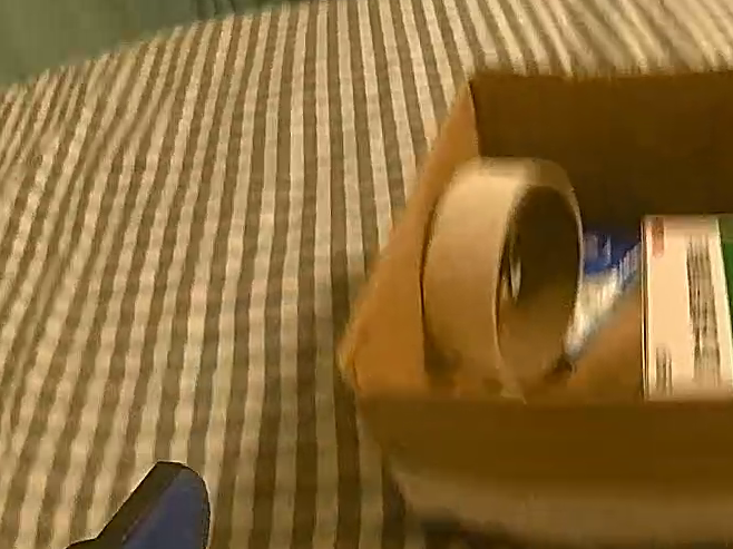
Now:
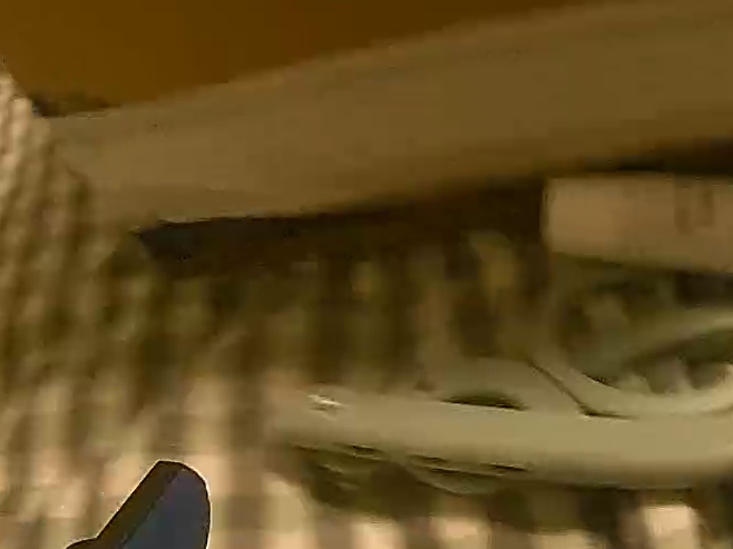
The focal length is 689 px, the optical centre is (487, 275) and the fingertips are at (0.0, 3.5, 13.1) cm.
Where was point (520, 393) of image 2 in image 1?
out of view
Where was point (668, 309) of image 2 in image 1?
out of view
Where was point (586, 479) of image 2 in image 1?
out of view
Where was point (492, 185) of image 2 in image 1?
out of view
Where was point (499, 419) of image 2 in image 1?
out of view
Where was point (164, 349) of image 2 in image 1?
out of view
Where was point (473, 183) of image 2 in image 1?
[686, 546]
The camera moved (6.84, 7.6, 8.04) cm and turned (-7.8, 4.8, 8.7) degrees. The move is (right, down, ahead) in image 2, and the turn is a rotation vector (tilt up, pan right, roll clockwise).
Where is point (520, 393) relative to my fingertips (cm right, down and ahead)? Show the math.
In image 1: out of view, so can't triangulate
Depth by eye ≈ 13.2 cm
Right of the camera = (x - centre x) * depth / focal length = (520 - 487) * 13.2 / 689 = 0.6 cm
Down from the camera = (y - centre y) * depth / focal length = (393 - 275) * 13.2 / 689 = 2.3 cm
Offset = (right, down, depth) - fingertips = (0.6, 2.3, 13.2) - (0.0, 3.5, 13.1) = (0.6, -1.2, 0.1) cm
Between the fingers? maybe
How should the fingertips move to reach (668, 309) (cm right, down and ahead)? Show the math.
In image 1: out of view, so can't triangulate
Depth by eye ≈ 13.9 cm
Right of the camera = (x - centre x) * depth / focal length = (668 - 487) * 13.9 / 689 = 3.7 cm
Down from the camera = (y - centre y) * depth / focal length = (309 - 275) * 13.9 / 689 = 0.7 cm
Offset = (right, down, depth) - fingertips = (3.7, 0.7, 13.9) - (0.0, 3.5, 13.1) = (3.7, -2.8, 0.8) cm
Between the fingers? no
